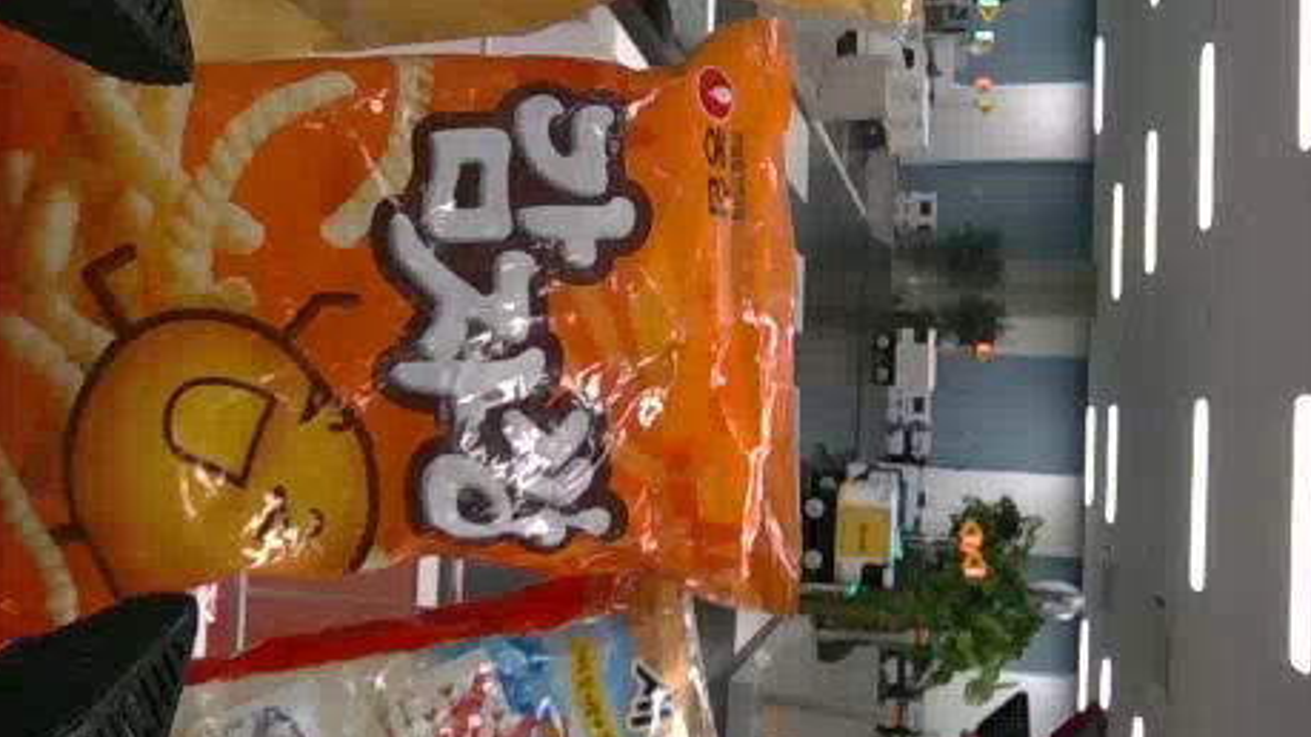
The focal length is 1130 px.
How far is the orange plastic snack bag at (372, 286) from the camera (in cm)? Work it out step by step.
Physical size ≈ 13.1 cm
Edges: (371, 562), (373, 57)
Apparent size = √((373 - 371)² + (562 - 57)²) = 505 px
Depth = focal length · physical size / apparent size = 1130 · 13.1 / 505 = 29.3 cm
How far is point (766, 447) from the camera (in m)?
0.314
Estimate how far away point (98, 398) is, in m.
0.276
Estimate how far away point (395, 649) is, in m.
0.306
